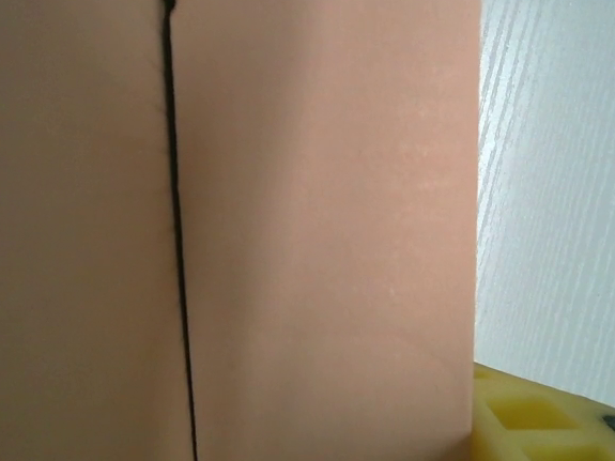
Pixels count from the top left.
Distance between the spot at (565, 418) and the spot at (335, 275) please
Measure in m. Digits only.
0.042

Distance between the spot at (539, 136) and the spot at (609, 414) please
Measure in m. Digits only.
0.125

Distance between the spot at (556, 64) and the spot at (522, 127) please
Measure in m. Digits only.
0.027

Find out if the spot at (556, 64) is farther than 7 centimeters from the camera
Yes.

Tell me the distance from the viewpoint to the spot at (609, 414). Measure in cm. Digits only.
6.3

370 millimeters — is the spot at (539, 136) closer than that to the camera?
Yes.

